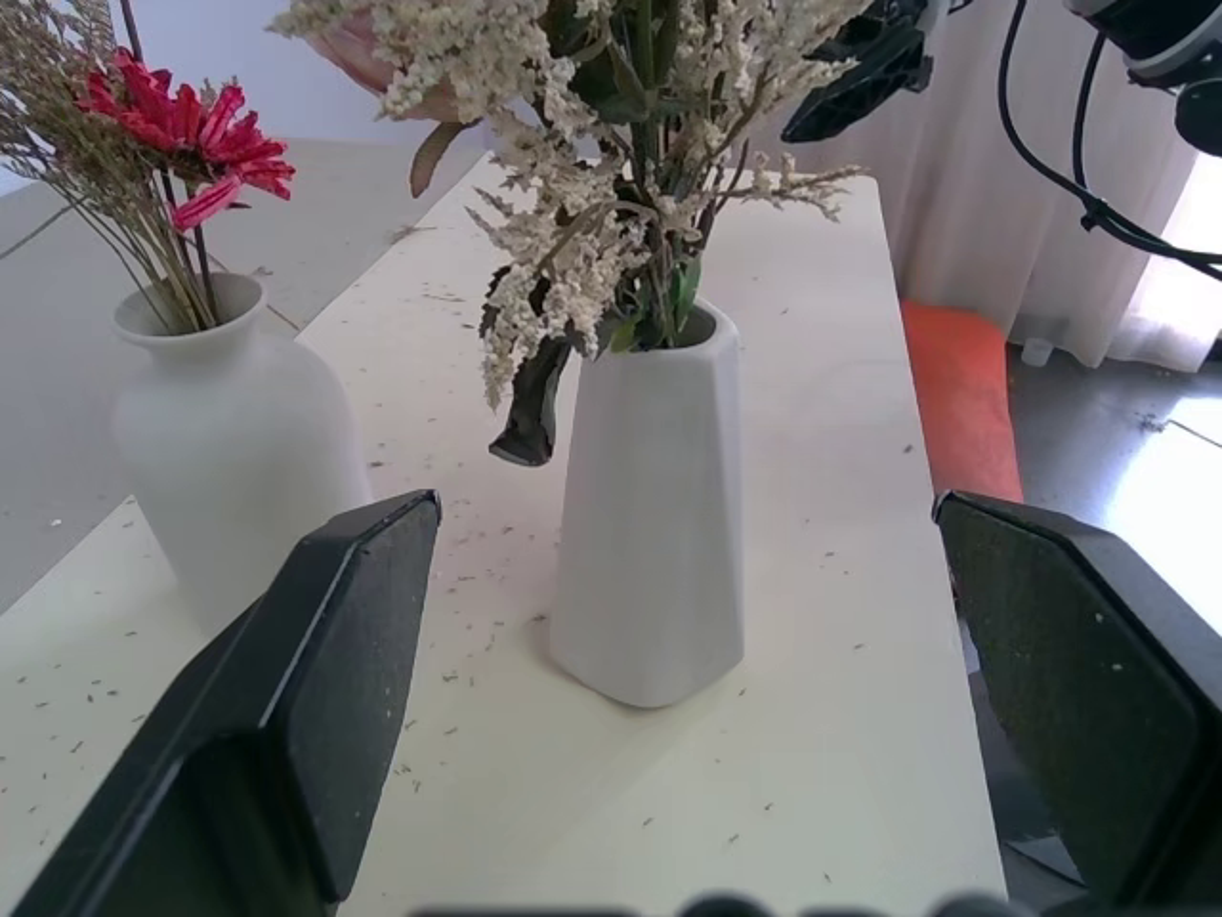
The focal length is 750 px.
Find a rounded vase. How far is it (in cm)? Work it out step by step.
Location: (230, 447)
Endpoints: (128, 486), (337, 378)
Span in pixels = sqrt((337 - 128)**2 + (486 - 378)**2) = 235 px
Actual span ~ 7.4 cm
Depth = focal length * actual span / span in pixels = 750 * 7.4 / 235 = 23.6 cm
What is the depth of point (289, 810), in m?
0.06
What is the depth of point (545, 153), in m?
0.14
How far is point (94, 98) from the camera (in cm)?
19.3
